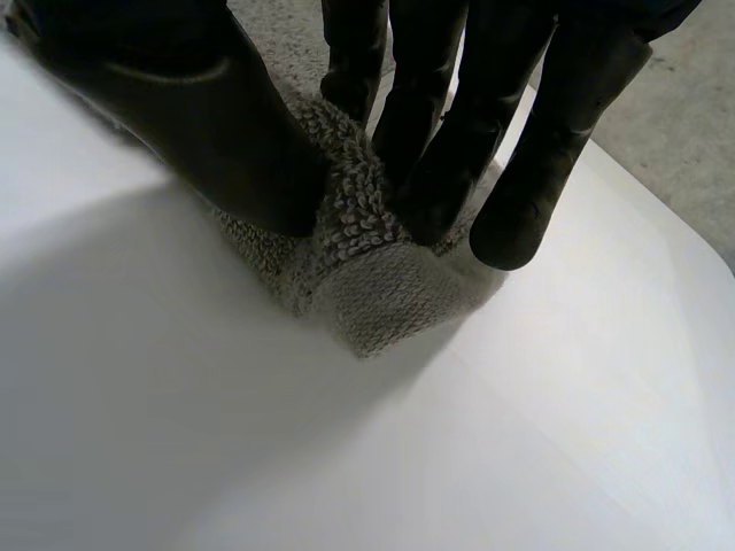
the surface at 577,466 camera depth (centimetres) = 25.4
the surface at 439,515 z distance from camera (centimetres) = 20.1
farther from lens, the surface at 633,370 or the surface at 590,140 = surface at 590,140
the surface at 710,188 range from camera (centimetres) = 55.5
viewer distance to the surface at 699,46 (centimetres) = 50.3
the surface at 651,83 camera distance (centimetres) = 53.6
